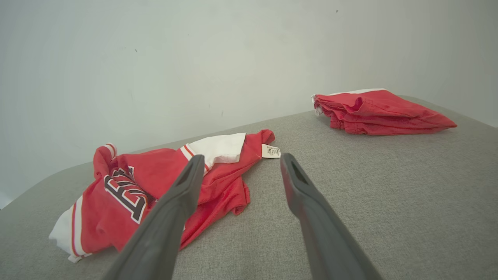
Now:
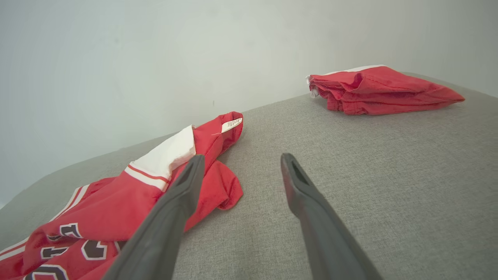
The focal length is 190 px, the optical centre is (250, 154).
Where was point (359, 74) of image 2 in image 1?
[360, 98]
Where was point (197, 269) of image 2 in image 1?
[206, 265]
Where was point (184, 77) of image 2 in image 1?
[197, 87]
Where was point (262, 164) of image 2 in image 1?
[268, 174]
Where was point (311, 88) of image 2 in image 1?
[316, 106]
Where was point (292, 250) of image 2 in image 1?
[293, 252]
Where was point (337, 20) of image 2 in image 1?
[343, 44]
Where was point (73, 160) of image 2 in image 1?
[82, 158]
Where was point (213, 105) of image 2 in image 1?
[222, 116]
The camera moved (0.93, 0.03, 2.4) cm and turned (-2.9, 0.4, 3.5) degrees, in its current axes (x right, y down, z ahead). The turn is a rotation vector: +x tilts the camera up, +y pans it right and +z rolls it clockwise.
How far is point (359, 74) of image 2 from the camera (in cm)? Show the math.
Match in image 1: (360, 98)
Lens distortion: small
With the camera's turn undone = (360, 98) rotated by (2.9, -0.4, -3.5) degrees = (356, 81)
Shift in y = 81 - 74 = 7 px, too small to triangulate
Estimated depth: about 23.9 cm
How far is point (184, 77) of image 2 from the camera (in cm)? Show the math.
Match in image 1: (197, 87)
Lens distortion: small
With the camera's turn undone = (197, 87) rotated by (2.9, -0.4, -3.5) degrees = (190, 79)
Shift in x = 190 - 184 = 6 px, too small to triangulate
Estimated depth: about 55.9 cm
